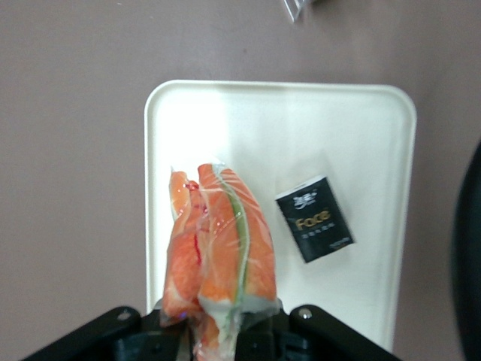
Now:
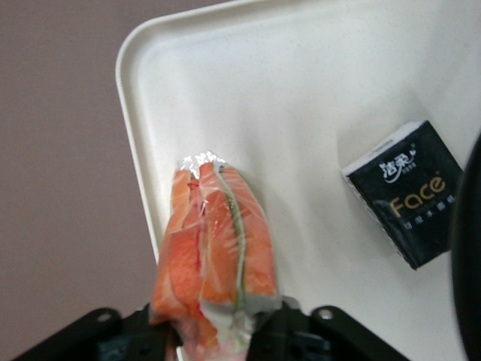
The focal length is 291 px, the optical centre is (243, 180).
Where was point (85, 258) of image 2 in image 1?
[94, 222]
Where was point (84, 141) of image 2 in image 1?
[111, 143]
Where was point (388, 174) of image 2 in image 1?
[297, 204]
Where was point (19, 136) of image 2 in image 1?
[65, 131]
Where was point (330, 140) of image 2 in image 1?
[272, 175]
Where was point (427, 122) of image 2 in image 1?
[325, 177]
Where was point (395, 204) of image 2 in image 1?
[299, 222]
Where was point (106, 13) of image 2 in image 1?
[145, 65]
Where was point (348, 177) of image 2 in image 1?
[276, 201]
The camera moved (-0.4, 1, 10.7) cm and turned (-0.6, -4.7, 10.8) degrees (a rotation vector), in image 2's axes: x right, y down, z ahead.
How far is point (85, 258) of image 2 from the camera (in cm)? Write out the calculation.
In image 1: (94, 222)
Lens distortion: small
Without the rotation = (94, 222) rotated by (0.6, 4.7, -10.8) degrees = (133, 241)
Shift in x = 133 - 85 = 48 px
Pixels from centre = 133 - 243 = -110 px
Depth = (focal length * move right - pixels from centre * move ahead) / shift = (291 * (-0.4) - (-110) * 10.7) / 48 = (-116.4 - (-1177)) / 48 = 1060.6 / 48 = 22.1 cm
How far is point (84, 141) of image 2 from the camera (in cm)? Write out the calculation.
In image 1: (111, 143)
Lens distortion: small
Without the rotation = (111, 143) rotated by (0.6, 4.7, -10.8) degrees = (134, 164)
Shift in x = 134 - 84 = 50 px
Pixels from centre = 134 - 243 = -109 px
Depth = (focal length * move right - pixels from centre * move ahead) / shift = (291 * (-0.4) - (-109) * 10.7) / 50 = (-116.4 - (-1166.3)) / 50 = 1049.9 / 50 = 21.0 cm
